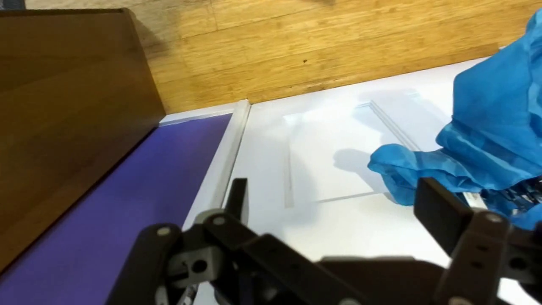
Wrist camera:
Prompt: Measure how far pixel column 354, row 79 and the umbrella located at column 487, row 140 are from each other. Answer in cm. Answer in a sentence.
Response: As the crow flies, pixel column 354, row 79 to the umbrella located at column 487, row 140 is 89.6 centimetres.

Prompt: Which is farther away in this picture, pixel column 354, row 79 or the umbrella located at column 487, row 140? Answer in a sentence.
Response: Comparing the umbrella located at column 487, row 140 and pixel column 354, row 79, the more distant object is pixel column 354, row 79.

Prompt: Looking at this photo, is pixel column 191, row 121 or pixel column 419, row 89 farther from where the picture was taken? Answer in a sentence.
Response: Measured from the camera, the farther of pixel column 191, row 121 and pixel column 419, row 89 is pixel column 191, row 121.

